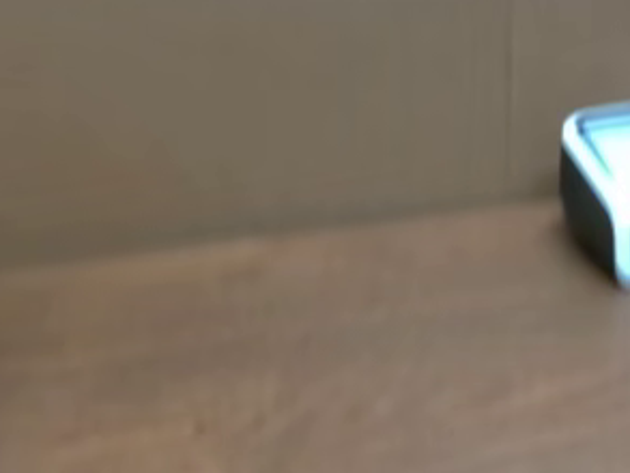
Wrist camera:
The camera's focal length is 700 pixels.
Query: Need depth of the brown cardboard wall located at column 168, row 56 from the camera. Measure in inches.
Result: 23.5
Query: Need to know the nearer one: pixel column 252, row 74 or pixel column 441, row 347.
Result: pixel column 441, row 347
Query: Find the distance between pixel column 302, row 353 and the camera. Measure in inches.
Result: 18.3
Query: between pixel column 194, row 394 and pixel column 9, row 304 which is further from camera
Result: pixel column 9, row 304
Query: Please report the distance between the lens and pixel column 149, row 134. Measure in inches.
Result: 24.5
